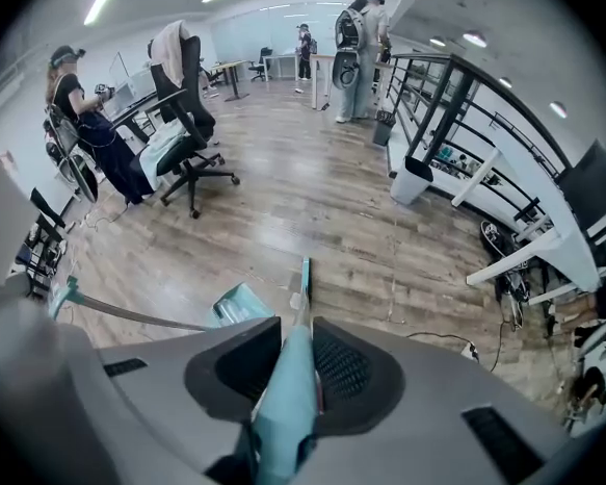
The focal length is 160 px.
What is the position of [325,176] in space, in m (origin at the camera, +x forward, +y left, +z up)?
(1.242, -0.191, 0.547)

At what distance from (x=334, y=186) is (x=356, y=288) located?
777mm

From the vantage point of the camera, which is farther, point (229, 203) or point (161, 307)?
point (229, 203)

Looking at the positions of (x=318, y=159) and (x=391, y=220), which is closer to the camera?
(x=391, y=220)

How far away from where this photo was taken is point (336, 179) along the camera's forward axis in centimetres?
121.7

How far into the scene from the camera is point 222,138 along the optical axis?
1891 mm

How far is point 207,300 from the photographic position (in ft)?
2.604

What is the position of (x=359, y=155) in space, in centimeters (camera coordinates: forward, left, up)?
(139.6, -55.9, 85.6)

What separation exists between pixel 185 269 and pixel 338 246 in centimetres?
100.9

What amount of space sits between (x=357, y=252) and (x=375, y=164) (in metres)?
0.955

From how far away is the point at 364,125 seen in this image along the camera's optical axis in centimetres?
182.4

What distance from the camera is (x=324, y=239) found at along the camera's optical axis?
94.1 centimetres

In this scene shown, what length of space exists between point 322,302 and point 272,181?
101.1 centimetres

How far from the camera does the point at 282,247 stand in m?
0.935

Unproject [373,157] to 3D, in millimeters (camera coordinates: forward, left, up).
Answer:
(1372, -702, 833)

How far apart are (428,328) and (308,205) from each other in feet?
3.410

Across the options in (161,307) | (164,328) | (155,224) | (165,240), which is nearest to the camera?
(164,328)

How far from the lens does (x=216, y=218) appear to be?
1.100 meters

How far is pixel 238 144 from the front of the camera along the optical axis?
5.660 feet

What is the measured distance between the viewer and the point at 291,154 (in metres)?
1.461

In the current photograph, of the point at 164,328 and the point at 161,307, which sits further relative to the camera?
the point at 161,307

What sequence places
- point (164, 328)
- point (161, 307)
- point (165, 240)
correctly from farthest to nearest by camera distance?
point (165, 240), point (161, 307), point (164, 328)

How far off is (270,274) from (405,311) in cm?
74.8
